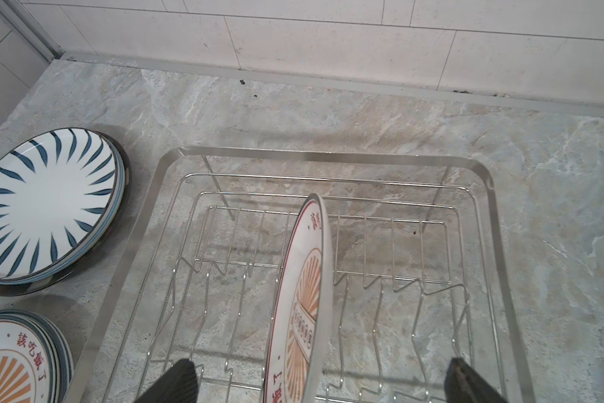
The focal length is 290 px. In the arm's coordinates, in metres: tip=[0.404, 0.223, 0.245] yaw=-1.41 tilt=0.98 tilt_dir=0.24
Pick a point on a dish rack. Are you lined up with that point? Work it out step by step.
Dish rack: pixel (422, 292)
Going straight down, the gripper lands at: (341, 379)
Gap right in the picture ≈ 0.088 m
Gap up in the picture ≈ 0.076 m
Picture right, in the arm's axes = (cos(yaw), sin(yaw)) = (cos(-1.41), sin(-1.41)) = (0.160, -0.987)
Picture up, in the arm's axes = (-sin(yaw), cos(yaw)) = (0.987, 0.160)
Move = gap right * picture right + gap up * picture up = 0.088 * (0.160, -0.987) + 0.076 * (0.987, 0.160) = (0.089, -0.075) m
New position = tip + move = (0.404, 0.223) + (0.089, -0.075) = (0.493, 0.148) m
Distance to move = sqrt(0.089^2 + (-0.075)^2) = 0.116 m
Lined up (within 0.02 m)? 0.116 >= 0.02, so no
